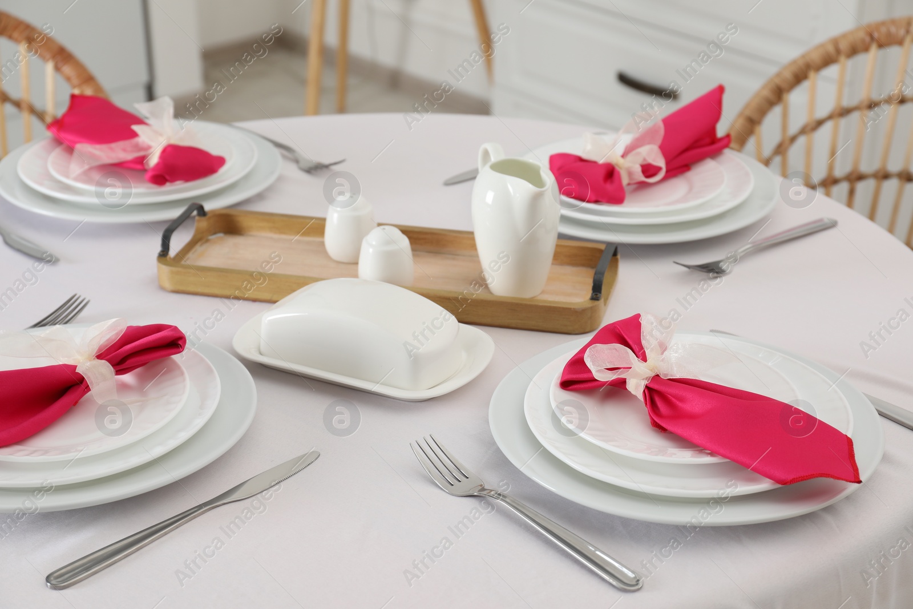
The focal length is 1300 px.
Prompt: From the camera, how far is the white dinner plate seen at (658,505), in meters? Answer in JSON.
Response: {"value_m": 0.840}

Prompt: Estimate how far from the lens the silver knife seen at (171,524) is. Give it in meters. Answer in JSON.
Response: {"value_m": 0.830}

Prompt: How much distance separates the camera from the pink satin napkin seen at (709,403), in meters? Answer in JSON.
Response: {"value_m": 0.887}

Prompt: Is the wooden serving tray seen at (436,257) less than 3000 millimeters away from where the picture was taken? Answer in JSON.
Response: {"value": true}

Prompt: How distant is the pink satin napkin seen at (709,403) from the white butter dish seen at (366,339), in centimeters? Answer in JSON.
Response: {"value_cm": 25.4}

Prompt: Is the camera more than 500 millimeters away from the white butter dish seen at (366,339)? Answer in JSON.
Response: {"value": true}

